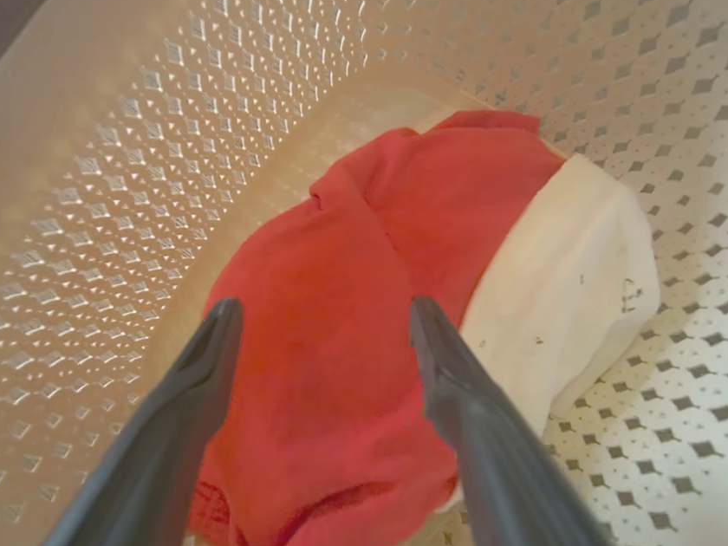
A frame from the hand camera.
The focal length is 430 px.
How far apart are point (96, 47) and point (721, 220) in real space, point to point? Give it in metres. approx. 0.217 metres
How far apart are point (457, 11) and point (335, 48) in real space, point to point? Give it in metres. approx. 0.055 metres
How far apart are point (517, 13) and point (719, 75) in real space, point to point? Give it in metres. approx. 0.073 metres
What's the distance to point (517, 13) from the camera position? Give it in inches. approx. 6.6 inches
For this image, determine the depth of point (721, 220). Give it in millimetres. approx. 157 millimetres
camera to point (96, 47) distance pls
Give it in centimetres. approx. 11.6 centimetres
